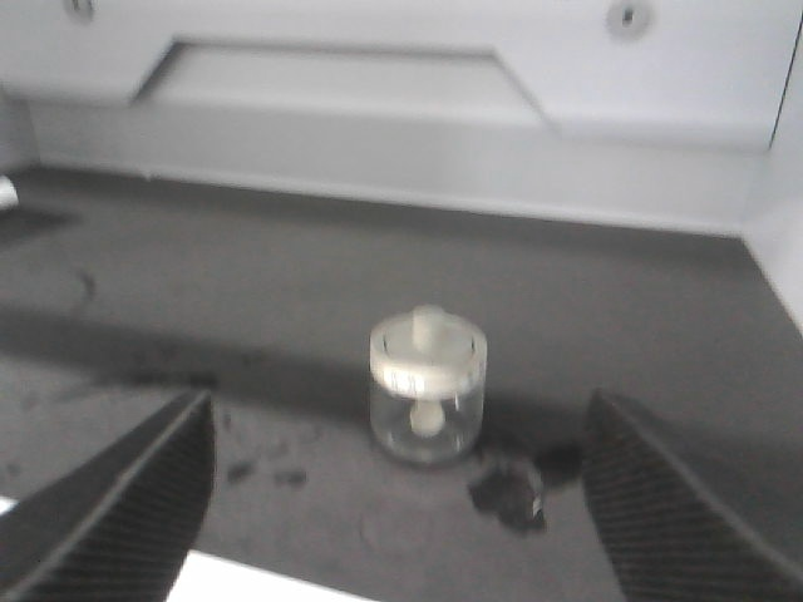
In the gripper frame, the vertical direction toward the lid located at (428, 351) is down.
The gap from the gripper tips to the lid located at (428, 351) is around 28.8 cm.
